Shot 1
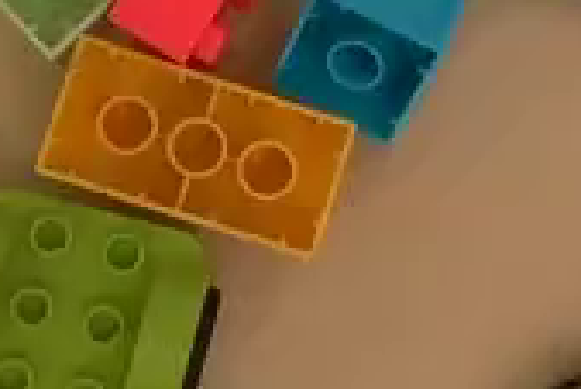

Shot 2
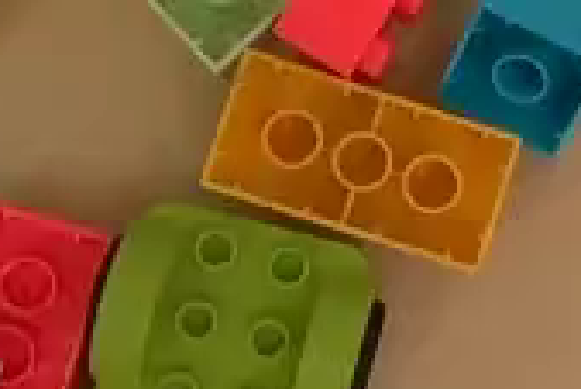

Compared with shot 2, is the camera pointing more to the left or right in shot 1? right
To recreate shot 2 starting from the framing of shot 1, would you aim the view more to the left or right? left
